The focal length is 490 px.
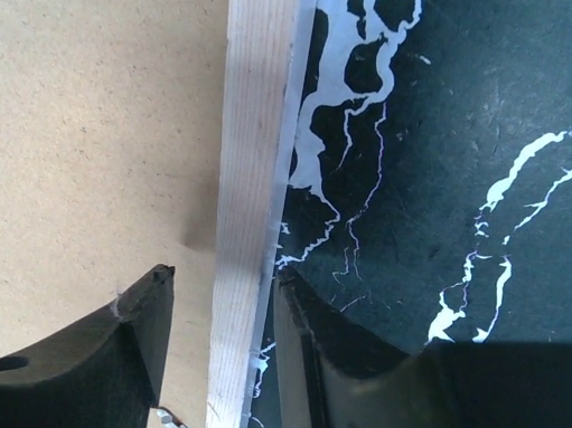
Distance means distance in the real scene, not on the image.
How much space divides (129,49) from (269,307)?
9.7cm

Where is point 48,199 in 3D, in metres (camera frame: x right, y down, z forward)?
(-0.084, -0.005, 0.165)

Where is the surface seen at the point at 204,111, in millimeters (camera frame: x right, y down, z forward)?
(-22, -28, 129)

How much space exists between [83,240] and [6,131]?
0.046 meters

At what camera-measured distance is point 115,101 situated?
0.439 feet

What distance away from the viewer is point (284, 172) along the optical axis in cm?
14.0

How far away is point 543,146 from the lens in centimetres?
12.4

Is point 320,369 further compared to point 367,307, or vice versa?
point 367,307

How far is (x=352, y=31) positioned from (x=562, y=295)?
0.098 metres

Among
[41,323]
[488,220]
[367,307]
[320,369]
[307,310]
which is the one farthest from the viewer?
[41,323]

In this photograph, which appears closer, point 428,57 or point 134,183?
point 428,57

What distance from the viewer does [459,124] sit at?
126 mm

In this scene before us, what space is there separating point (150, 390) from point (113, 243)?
0.074m

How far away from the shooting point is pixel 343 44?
0.396ft

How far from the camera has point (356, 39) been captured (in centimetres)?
11.9

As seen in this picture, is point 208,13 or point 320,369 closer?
point 320,369

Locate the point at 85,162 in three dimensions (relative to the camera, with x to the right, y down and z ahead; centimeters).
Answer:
(-6.4, -1.6, 15.0)

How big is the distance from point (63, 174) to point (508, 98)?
133mm

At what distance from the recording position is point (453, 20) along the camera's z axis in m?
0.112

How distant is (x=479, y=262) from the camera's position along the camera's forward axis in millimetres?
148

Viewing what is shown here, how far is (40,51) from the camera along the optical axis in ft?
0.429

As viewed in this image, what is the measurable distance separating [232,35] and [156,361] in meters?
0.081

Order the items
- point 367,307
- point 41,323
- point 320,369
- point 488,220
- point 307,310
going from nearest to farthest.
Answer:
point 320,369
point 307,310
point 488,220
point 367,307
point 41,323
